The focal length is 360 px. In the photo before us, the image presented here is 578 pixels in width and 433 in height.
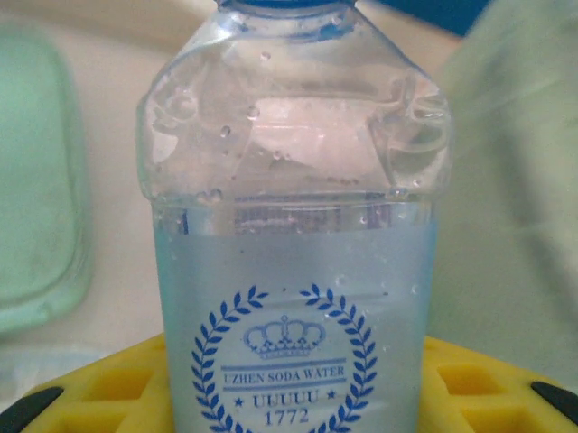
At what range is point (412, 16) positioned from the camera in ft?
1.425

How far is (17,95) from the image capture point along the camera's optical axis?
0.251m

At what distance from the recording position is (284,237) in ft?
0.179

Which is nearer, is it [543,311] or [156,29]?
[543,311]

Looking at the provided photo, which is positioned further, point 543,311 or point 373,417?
point 543,311

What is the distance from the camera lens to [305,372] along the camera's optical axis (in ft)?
0.178

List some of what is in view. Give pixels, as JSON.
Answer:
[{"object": "clear soda-water bottle", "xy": [293, 225]}]

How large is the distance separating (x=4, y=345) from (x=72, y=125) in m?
0.172

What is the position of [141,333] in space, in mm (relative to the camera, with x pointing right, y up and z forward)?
(-127, -101, 304)

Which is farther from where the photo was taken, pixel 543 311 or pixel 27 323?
pixel 543 311

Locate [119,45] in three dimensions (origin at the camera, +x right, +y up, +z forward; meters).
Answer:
(-0.199, 0.200, 0.413)

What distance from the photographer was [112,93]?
1.252 feet

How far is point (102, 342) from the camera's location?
0.947ft

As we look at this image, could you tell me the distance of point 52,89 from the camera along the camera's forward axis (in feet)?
0.861

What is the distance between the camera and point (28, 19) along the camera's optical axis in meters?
0.391

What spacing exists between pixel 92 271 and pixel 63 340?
0.058 meters

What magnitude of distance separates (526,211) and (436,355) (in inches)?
12.16

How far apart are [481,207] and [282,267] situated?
0.343 metres
